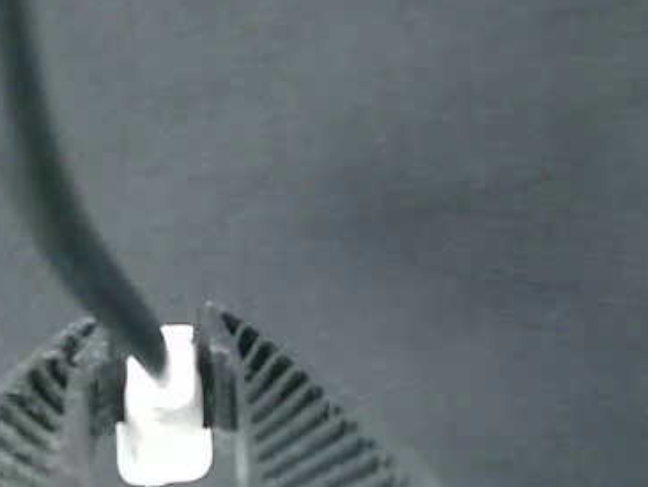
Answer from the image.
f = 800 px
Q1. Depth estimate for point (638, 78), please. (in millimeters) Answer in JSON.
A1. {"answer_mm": 231}

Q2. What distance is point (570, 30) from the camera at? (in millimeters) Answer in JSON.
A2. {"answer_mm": 228}

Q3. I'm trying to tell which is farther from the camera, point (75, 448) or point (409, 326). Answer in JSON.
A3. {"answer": "point (409, 326)"}

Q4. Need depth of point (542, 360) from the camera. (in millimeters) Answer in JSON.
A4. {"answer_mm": 222}

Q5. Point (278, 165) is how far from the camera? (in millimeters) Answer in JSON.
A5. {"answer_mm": 212}

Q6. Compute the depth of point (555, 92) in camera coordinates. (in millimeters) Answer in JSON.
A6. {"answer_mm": 226}

